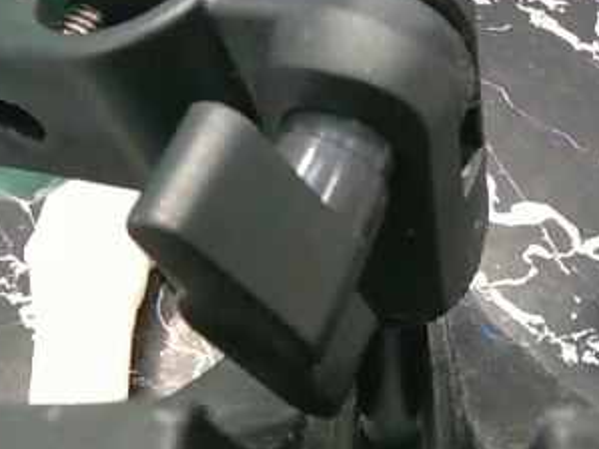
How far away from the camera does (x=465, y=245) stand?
0.080 m

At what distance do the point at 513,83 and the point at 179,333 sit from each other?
0.694 ft

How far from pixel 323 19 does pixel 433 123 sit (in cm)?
1.2

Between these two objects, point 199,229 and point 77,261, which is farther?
point 77,261

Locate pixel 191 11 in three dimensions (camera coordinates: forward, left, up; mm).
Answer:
(69, 9, 19)

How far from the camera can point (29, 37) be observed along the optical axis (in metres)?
0.074

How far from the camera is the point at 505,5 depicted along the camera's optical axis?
432 millimetres

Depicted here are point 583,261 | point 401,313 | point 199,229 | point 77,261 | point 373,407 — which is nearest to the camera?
point 199,229

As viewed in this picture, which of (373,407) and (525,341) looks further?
(525,341)

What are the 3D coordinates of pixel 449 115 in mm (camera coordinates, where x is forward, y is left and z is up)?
(64, -12, 9)

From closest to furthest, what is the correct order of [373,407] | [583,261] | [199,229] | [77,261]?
[199,229], [373,407], [77,261], [583,261]

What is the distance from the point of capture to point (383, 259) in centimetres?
7.7

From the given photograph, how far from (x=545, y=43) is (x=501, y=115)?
0.059 m

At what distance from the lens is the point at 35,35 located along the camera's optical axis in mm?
74

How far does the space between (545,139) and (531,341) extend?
0.110 meters

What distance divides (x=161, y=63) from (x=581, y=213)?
1.069 ft

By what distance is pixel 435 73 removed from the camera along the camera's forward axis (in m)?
0.062

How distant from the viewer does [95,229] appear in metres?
0.322

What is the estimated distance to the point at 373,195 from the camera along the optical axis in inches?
2.60

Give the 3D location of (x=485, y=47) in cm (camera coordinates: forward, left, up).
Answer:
(41.8, -10.2, 9.7)

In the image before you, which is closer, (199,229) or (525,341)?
(199,229)

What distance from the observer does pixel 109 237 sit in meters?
0.322
